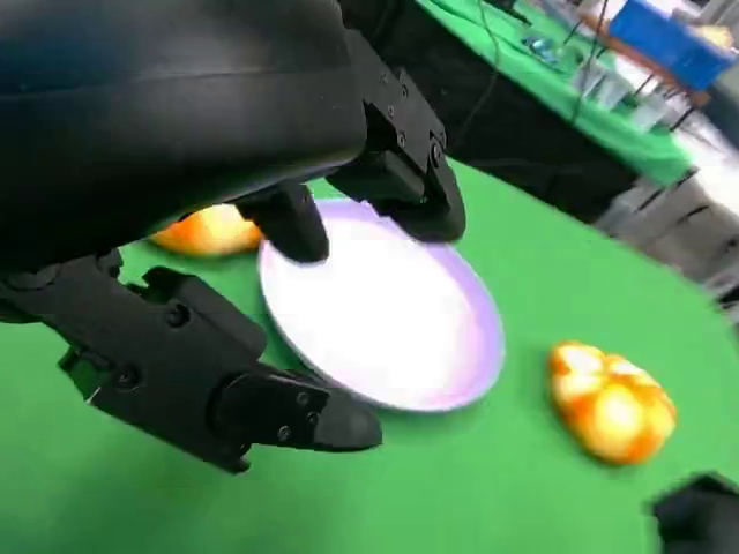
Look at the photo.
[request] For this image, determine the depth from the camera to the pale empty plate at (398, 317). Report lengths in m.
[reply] 0.354 metres
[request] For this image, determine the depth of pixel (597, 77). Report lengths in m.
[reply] 0.792 metres
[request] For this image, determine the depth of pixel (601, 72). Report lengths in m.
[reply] 0.789 metres
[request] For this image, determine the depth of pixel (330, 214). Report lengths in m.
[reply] 0.394 metres
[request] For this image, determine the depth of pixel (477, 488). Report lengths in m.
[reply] 0.287 metres
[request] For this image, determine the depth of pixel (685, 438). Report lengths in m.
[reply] 0.413 metres
